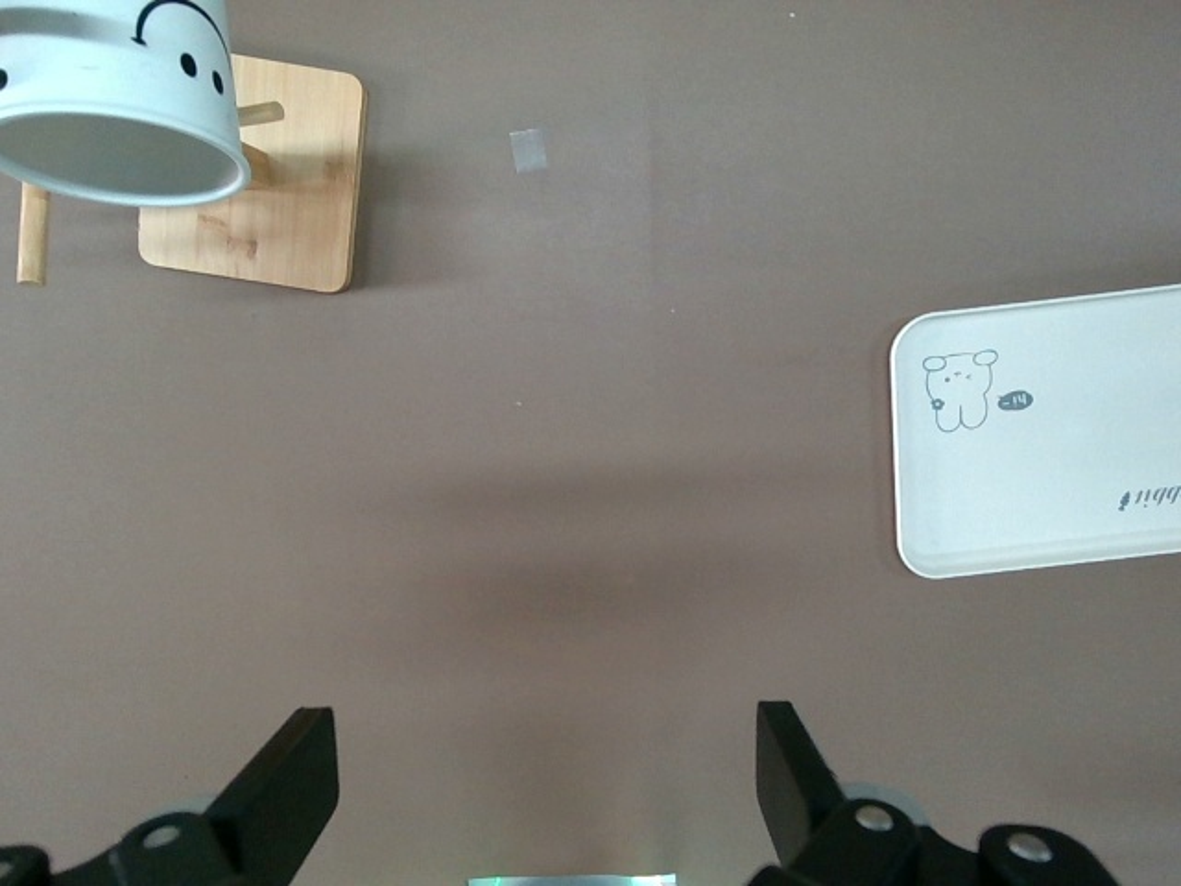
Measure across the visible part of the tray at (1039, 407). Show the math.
Physical span ≈ 21.8 cm
Edges: (1026, 303), (1054, 564)
Span in the image = √((1054 − 1026)² + (564 − 303)²) = 262 px
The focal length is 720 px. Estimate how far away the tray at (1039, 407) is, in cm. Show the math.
Distance = focal length × physical span / span in the image = 720 × 21.8 / 262 = 59.9 cm
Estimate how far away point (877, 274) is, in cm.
55.5
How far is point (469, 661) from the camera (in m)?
0.614
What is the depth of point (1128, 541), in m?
0.592
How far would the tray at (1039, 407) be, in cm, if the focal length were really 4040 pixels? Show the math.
Distance = focal length × physical span / span in the image = 4040 × 21.8 / 262 = 336.2 cm
